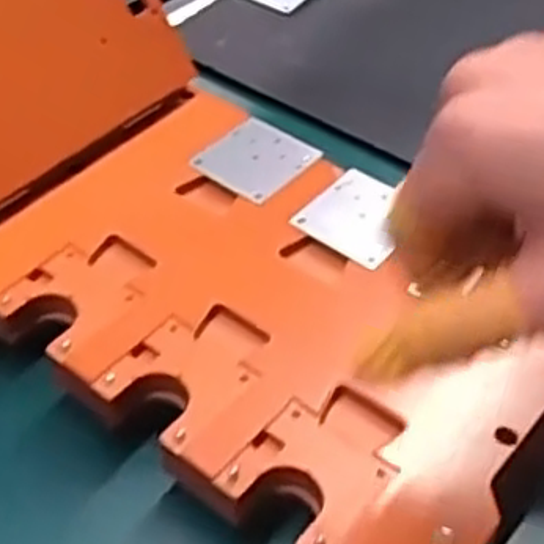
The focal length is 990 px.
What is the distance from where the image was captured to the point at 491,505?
0.34 m

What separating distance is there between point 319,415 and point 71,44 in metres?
0.21

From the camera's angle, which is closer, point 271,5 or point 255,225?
point 255,225

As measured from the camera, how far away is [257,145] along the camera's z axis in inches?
18.12

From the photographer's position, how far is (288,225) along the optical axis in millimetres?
425

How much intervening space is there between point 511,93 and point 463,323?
0.198 ft

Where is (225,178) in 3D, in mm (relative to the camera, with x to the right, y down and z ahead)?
(-21, -43, 448)

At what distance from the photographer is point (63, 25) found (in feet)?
1.44

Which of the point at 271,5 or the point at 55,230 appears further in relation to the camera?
the point at 271,5

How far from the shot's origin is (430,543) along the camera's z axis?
0.33 m

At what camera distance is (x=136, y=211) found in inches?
16.84

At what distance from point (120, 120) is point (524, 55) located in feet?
0.79

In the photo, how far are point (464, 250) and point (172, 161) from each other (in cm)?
20.5

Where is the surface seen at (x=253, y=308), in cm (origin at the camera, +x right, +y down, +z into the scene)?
(-0.7, 1.4, 39.5)

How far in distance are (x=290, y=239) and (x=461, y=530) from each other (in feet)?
0.46

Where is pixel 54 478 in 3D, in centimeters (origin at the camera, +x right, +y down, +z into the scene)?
(-8.4, 7.9, 38.3)

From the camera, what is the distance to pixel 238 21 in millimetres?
590

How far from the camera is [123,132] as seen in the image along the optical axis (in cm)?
46.4

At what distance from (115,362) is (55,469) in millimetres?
50

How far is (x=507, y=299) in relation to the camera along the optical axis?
0.26m
